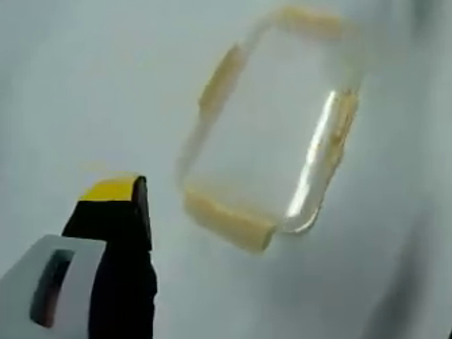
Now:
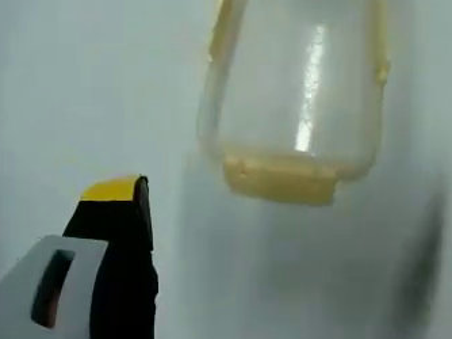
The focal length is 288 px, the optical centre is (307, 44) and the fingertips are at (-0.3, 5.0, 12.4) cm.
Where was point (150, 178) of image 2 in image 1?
[147, 178]
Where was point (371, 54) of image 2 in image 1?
[334, 137]
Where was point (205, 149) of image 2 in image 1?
[177, 183]
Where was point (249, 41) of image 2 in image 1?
[236, 103]
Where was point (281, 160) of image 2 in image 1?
[235, 206]
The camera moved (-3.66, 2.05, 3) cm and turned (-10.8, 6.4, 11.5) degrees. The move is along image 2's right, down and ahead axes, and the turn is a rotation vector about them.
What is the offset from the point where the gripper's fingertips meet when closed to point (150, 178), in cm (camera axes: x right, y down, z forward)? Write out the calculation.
In image 1: (147, 178)
Lens distortion: too large to triangulate
Depth by eye: about 15.6 cm
Right of the camera: about -10.5 cm
Down from the camera: about 8.9 cm
From the fingertips = (right, down, depth) - fingertips = (-10.5, 8.9, 15.6) - (-0.3, 5.0, 12.4) = (-10.2, 3.9, 3.2) cm
Would closing now pinch that exact spot? no
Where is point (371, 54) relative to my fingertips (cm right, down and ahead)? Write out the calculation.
In image 1: (334, 137)
Lens distortion: small
With the camera's turn undone = (334, 137) rotated by (10.8, -6.4, -11.5) degrees = (313, 76)
Shift in x = 313 - 371 = -58 px
Pixels from centre = 313 - 307 = 6 px
Depth = (focal length * move right - pixels from centre * move ahead) / shift = (288 * (-3.66) - 6 * 3) / (-58) = (-1054.08 - 18) / (-58) = -1072.08 / (-58) = 18.5 cm
Right of the camera = (x - centre x) * depth / focal length = (371 - 307) * 18.5 / 288 = 4.1 cm
Down from the camera = (y - centre y) * depth / focal length = (54 - 44) * 18.5 / 288 = 0.6 cm
From the fingertips = (right, down, depth) - fingertips = (4.1, 0.6, 18.5) - (-0.3, 5.0, 12.4) = (4.4, -4.4, 6.1) cm
Would closing now pinch that exact spot? no
